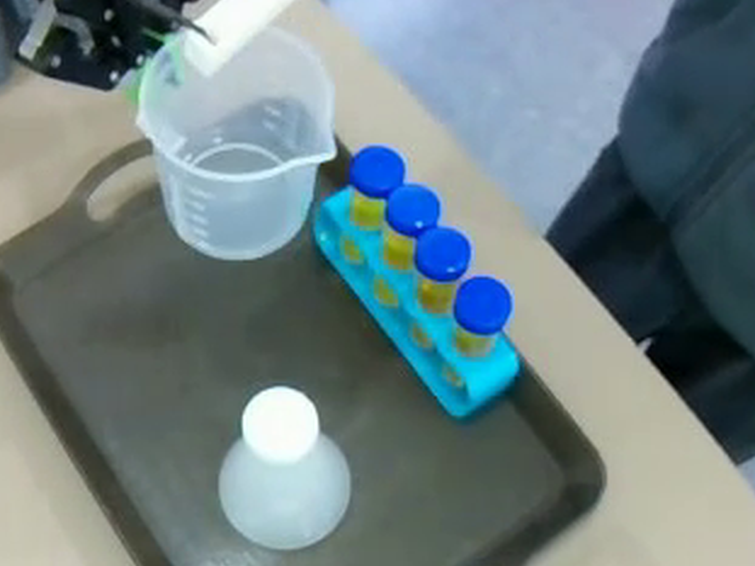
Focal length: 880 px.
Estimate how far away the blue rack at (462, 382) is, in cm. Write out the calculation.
Actual span ≈ 17.3 cm
Opposite edges: (331, 198), (494, 397)
Span in the image = √((494 − 331)² + (397 − 198)²) = 257 px
Depth = focal length × actual span ÷ span in the image = 880 × 17.3 ÷ 257 = 59.2 cm
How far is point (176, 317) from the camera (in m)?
0.614
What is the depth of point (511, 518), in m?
0.569
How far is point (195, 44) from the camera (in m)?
0.308
